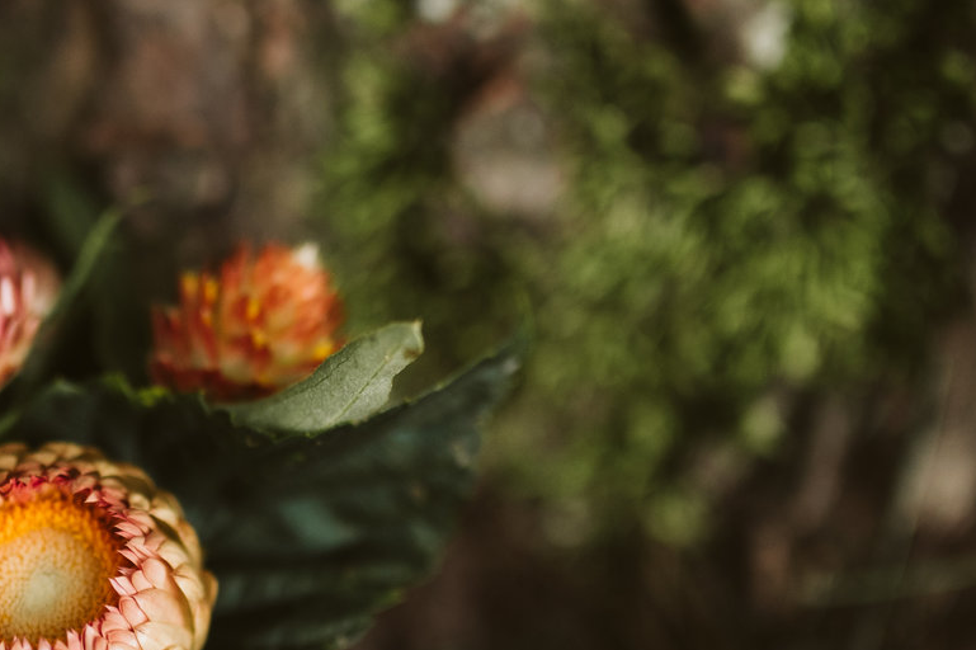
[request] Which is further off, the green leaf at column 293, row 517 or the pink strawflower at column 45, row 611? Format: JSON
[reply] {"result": "green leaf"}
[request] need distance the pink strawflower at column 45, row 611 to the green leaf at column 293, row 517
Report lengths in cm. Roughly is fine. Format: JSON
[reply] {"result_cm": 3}
